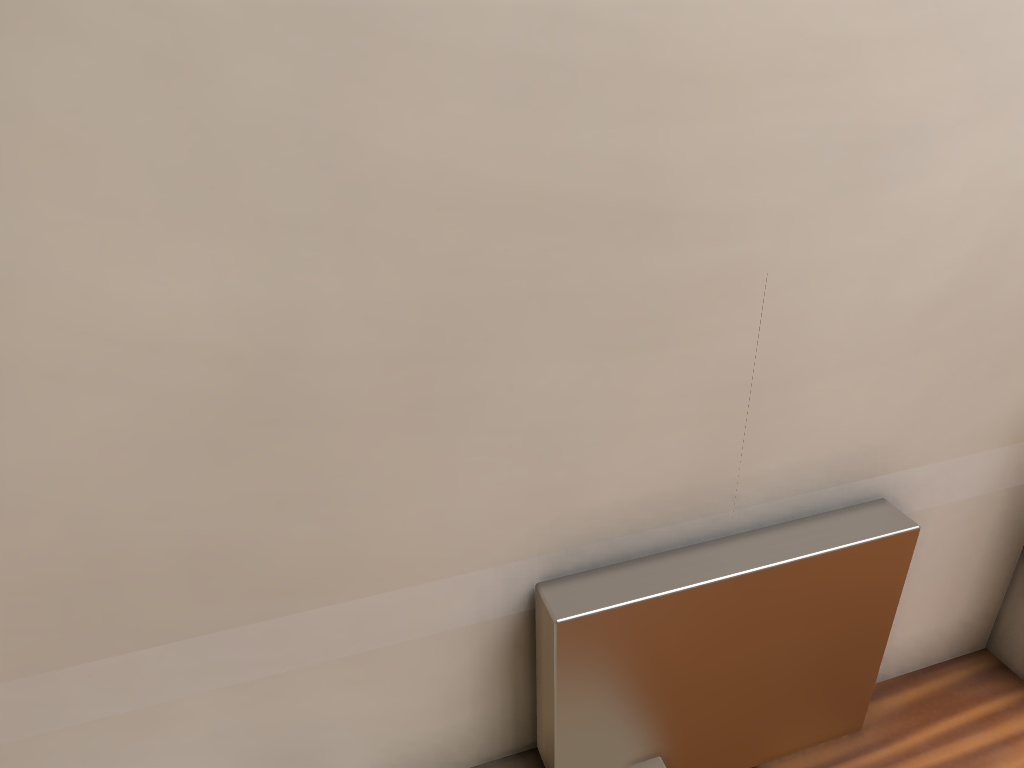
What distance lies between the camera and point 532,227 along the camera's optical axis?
311mm

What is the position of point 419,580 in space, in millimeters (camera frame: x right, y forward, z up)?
(-47, 377, -99)

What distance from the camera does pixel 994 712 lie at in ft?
1.741

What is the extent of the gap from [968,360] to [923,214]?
0.108m

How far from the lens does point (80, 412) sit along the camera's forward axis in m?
0.288

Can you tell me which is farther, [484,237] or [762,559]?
[762,559]

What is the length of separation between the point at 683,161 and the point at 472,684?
30.1cm

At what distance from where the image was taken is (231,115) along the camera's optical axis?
258 millimetres

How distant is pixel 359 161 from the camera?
0.912ft

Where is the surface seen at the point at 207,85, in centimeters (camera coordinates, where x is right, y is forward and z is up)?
(-10.3, 25.2, 10.1)

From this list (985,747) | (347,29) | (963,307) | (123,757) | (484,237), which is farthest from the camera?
(985,747)

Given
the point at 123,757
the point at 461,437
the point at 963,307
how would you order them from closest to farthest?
the point at 461,437, the point at 123,757, the point at 963,307

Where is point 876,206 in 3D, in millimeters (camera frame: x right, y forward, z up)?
(176, 360, 86)

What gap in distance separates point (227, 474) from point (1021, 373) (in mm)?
450

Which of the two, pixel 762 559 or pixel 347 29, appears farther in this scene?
pixel 762 559

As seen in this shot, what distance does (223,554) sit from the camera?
1.099 feet

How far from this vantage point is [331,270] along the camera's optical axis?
0.961ft

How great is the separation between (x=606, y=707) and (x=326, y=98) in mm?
345

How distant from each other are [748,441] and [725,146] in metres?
0.161

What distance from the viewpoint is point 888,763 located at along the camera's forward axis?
49.8cm

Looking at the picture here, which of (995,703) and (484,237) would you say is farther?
(995,703)

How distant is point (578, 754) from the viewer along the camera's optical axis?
43.2 cm

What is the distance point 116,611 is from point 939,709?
0.540 m
